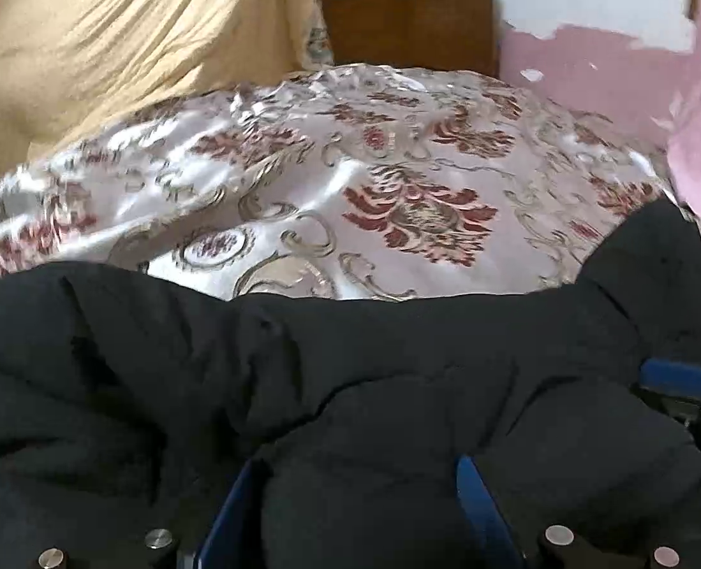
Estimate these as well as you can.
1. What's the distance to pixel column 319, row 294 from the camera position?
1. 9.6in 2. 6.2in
1.
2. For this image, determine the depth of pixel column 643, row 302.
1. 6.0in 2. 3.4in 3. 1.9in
1.
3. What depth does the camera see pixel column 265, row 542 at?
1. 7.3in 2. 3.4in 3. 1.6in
2.
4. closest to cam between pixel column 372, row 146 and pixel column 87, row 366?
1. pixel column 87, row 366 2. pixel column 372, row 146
1.
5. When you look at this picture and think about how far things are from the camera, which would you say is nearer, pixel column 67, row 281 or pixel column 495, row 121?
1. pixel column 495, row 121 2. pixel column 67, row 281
2.
